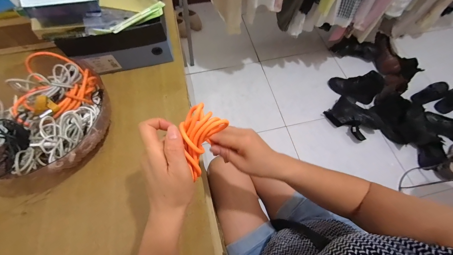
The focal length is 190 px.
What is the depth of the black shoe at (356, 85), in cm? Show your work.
Edge pixels: (329, 88), (383, 78)
Physical size across the view ~ 31.6 cm
Apparent size = sqrt((383 - 329)**2 + (88 - 78)**2) = 55 px
Depth = focal length * physical size / apparent size = 190 * 31.6 / 55 = 109.2 cm
